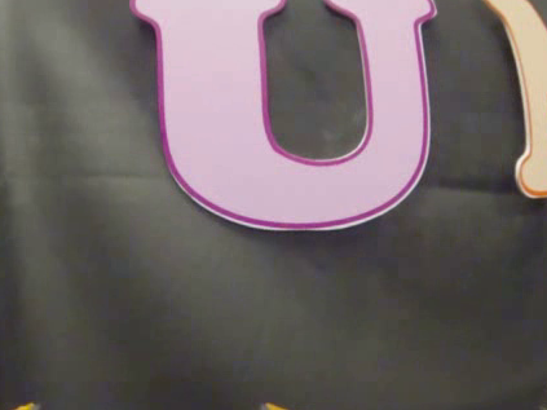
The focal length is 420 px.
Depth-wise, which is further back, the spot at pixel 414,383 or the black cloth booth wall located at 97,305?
The spot at pixel 414,383.
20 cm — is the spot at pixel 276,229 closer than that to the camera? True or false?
False.
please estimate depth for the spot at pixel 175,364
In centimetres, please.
Around 38.1 cm.
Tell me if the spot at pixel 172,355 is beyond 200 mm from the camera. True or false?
True.
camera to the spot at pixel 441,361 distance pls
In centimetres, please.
Around 43.8 cm.
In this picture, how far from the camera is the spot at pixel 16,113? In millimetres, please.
Around 344 mm.
